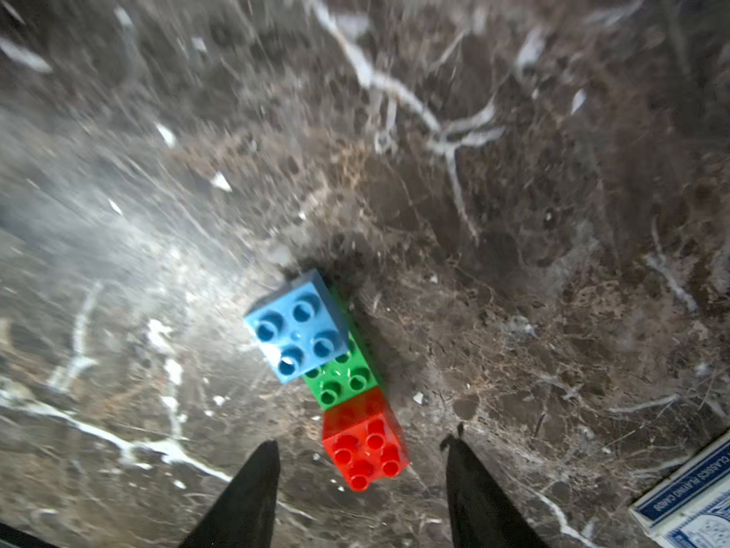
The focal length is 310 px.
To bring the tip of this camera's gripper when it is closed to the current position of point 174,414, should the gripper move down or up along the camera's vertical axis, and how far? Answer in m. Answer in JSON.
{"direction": "down", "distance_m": 0.023}

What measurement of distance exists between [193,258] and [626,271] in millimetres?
225

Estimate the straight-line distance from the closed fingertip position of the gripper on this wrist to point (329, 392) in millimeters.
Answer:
56

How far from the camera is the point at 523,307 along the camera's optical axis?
16.9cm

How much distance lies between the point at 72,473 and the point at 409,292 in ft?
0.751

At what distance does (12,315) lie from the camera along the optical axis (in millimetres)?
151

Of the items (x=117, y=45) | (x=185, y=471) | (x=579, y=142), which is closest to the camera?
(x=117, y=45)

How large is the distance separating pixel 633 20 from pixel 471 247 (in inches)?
4.25

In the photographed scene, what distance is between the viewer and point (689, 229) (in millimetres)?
163

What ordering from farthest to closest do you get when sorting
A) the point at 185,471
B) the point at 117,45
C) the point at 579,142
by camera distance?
the point at 185,471 → the point at 579,142 → the point at 117,45

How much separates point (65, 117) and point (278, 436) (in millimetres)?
180

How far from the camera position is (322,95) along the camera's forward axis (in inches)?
5.28

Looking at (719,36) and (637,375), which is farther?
(637,375)

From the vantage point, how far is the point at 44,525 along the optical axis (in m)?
0.189

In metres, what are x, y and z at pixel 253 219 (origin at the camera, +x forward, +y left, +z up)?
(0.146, 0.053, 0.024)

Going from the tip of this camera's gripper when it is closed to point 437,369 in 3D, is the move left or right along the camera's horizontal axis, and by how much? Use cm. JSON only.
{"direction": "right", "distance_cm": 4.4}

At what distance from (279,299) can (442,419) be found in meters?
0.129

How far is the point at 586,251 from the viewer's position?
0.534 feet

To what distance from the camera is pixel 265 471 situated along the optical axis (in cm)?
8.2

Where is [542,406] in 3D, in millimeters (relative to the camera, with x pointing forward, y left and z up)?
(189, -108, -76)

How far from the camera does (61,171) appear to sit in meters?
0.135

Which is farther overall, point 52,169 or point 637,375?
point 637,375

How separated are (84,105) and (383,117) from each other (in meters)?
0.127

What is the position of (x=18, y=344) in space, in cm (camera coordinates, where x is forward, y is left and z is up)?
(15.5, 18.2, -3.5)

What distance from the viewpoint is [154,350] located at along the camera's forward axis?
161mm

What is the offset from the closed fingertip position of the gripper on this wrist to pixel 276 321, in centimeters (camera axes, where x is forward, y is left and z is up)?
(2.5, 3.2, 3.6)
